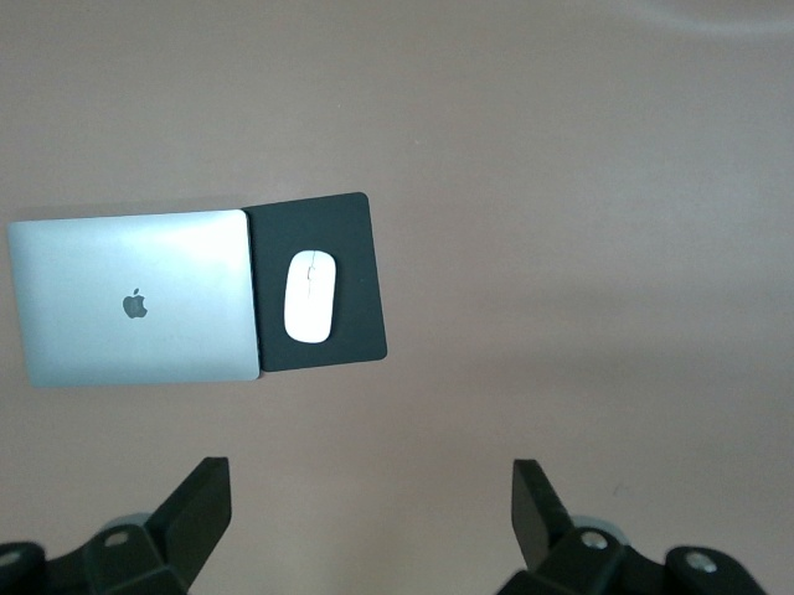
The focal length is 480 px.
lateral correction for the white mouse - Left
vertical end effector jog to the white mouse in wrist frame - 68 mm up
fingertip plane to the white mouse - 425 mm
